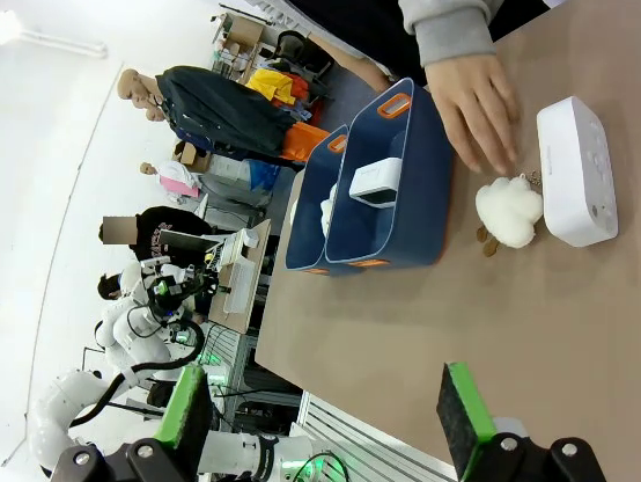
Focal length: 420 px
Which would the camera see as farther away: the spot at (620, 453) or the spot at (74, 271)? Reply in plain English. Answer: Between the spot at (620, 453) and the spot at (74, 271), the one lying at greater depth is the spot at (74, 271).
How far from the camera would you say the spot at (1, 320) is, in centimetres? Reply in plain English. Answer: The distance between the lens and the spot at (1, 320) is 353.8 cm.
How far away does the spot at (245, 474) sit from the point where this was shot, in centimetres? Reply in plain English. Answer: The spot at (245, 474) lies at roughly 94.8 cm from the camera.
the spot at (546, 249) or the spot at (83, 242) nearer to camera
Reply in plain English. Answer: In the depth comparison of the spot at (546, 249) and the spot at (83, 242), the closer one is the spot at (546, 249).
